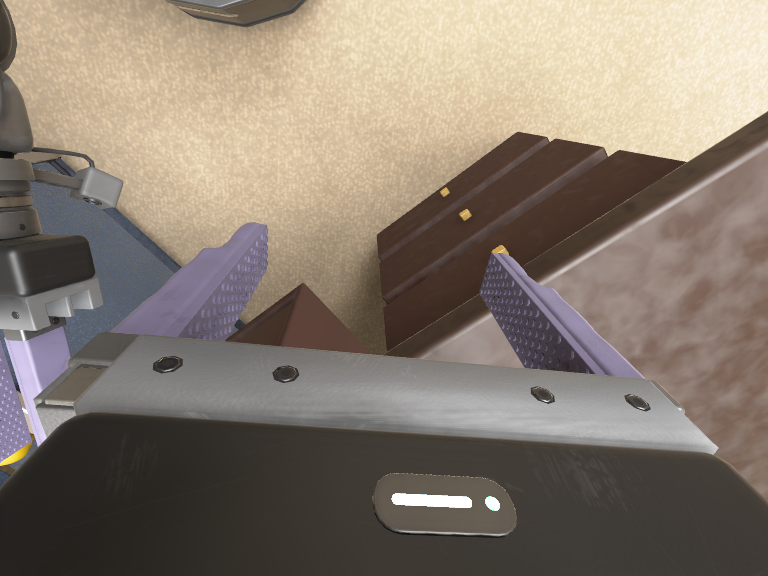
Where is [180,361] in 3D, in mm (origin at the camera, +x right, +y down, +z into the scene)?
(-37, 13, 66)

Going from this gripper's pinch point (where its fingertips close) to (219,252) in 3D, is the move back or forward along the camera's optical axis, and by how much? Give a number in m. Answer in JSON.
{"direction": "back", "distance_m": 0.050}

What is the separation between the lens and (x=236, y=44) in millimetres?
935

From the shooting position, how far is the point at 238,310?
0.463 ft

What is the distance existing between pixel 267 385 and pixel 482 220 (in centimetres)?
69.6

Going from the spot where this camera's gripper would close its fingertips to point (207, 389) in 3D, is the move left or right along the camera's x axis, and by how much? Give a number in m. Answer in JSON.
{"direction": "left", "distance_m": 0.028}

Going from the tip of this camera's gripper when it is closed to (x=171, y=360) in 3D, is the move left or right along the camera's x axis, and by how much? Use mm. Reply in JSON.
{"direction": "left", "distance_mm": 36}

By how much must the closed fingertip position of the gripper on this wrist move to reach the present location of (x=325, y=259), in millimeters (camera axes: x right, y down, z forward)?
(-192, -81, 1025)

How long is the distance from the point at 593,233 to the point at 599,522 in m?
0.43

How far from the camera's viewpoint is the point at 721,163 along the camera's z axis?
368 mm

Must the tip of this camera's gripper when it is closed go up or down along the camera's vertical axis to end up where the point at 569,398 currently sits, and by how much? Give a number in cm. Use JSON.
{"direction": "down", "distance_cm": 3.6}

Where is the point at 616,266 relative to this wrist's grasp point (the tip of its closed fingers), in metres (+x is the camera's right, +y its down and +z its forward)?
(0.261, -0.010, 0.221)

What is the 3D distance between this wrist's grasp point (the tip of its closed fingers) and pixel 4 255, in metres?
0.20

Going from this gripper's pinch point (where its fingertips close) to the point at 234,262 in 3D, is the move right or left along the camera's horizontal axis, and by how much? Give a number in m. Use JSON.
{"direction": "left", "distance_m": 0.052}

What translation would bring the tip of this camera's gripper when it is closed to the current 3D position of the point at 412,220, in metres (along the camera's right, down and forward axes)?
(0.079, -0.167, 0.794)

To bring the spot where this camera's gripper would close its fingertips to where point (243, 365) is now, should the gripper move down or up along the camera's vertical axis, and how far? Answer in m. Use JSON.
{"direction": "down", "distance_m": 0.028}

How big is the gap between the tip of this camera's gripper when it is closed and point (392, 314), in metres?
0.47

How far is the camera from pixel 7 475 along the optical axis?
1510 millimetres

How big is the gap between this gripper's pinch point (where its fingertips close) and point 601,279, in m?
0.34
